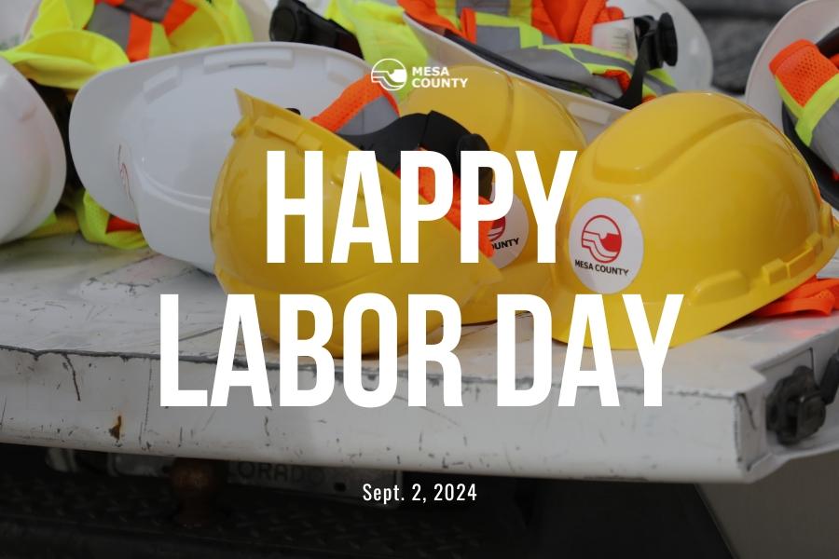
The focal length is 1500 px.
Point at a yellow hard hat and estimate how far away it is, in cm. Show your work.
Location: (327, 276)
Endpoints: (224, 170), (461, 304)
Size in the image = sqrt((461 - 224)^2 + (304 - 170)^2) = 272 px
True size ≈ 22.7 cm
Distance = focal length * true size / size in the image = 1500 * 22.7 / 272 = 125.2 cm
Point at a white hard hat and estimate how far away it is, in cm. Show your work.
Location: (187, 129)
Endpoints: (89, 191), (330, 48)
Size in the image = sqrt((330 - 89)^2 + (191 - 48)^2) = 280 px
True size ≈ 29.7 cm
Distance = focal length * true size / size in the image = 1500 * 29.7 / 280 = 159.1 cm
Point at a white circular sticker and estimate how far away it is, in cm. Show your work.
Location: (605, 246)
Endpoints: (601, 198), (610, 293)
Size in the image = sqrt((610 - 601)^2 + (293 - 198)^2) = 95 px
True size ≈ 8.2 cm
Distance = focal length * true size / size in the image = 1500 * 8.2 / 95 = 129.5 cm
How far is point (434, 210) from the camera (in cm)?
123.3
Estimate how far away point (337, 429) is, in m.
1.205
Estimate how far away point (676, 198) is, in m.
1.270
